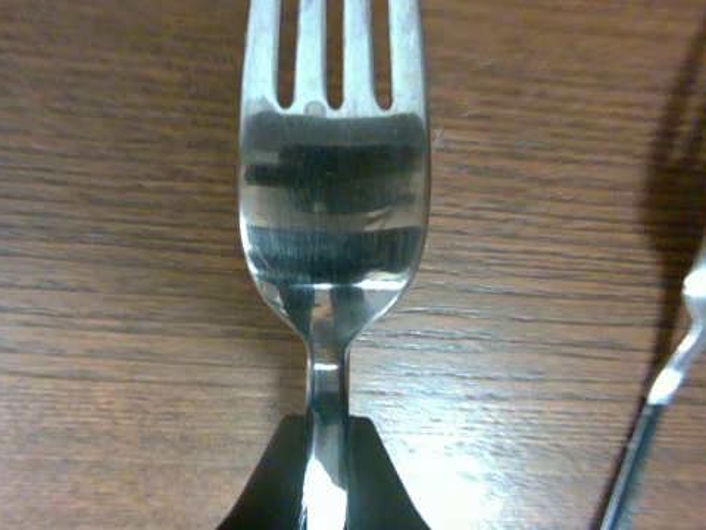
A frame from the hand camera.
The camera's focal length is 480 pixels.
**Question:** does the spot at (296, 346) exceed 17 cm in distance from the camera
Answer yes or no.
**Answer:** no

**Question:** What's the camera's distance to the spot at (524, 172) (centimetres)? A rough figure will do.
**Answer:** 10 cm

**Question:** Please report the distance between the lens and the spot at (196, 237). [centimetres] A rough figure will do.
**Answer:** 10 cm

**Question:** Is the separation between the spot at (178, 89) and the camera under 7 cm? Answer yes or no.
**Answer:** no

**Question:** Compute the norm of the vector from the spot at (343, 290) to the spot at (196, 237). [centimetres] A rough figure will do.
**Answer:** 3 cm

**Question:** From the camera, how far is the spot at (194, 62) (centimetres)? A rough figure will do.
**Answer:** 9 cm

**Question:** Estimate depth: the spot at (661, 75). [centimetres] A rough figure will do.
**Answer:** 10 cm

